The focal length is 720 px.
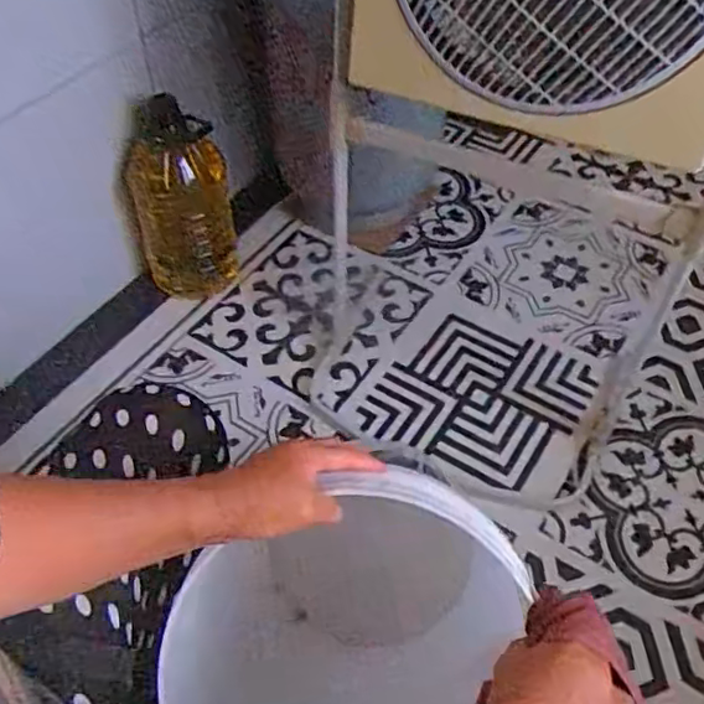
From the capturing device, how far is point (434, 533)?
0.909m

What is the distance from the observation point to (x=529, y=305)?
50.72 inches

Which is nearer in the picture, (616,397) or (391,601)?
(391,601)

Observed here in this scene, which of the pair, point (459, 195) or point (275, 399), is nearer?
point (275, 399)

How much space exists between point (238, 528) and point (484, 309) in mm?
866

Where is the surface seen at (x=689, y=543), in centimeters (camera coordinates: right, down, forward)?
(47.2, 26.7, 100.3)

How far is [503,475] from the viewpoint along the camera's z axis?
1065 millimetres

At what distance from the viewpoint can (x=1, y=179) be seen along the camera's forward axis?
1235mm

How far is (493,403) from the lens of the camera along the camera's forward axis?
3.793 ft

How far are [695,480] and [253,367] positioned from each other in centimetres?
70.1

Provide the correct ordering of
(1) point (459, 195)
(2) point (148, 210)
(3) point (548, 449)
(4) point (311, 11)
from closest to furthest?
(4) point (311, 11), (3) point (548, 449), (2) point (148, 210), (1) point (459, 195)

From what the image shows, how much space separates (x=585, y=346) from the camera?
1237 millimetres

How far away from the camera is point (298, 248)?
4.461 ft

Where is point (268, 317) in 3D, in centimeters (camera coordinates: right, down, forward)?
(-14.5, -5.9, 124.8)

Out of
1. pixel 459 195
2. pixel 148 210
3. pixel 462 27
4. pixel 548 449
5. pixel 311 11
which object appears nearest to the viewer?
pixel 462 27

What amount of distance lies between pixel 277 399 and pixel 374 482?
1.994 feet

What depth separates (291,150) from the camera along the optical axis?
1.226 metres

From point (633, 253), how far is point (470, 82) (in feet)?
2.604

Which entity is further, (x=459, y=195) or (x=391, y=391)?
(x=459, y=195)

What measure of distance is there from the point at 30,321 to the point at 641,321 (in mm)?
1125

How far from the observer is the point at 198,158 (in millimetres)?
1119

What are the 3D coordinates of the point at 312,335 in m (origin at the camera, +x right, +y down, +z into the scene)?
(-0.066, -0.028, 1.223)

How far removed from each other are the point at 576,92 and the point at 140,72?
26.65 inches
